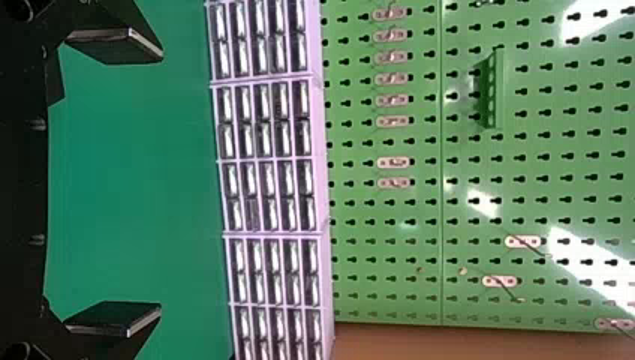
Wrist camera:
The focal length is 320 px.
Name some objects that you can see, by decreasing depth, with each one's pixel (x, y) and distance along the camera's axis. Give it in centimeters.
1. green pegboard: [482, 170], 75.9 cm
2. purple storage rack: [267, 87], 67.2 cm
3. green pegboard: [137, 215], 48.2 cm

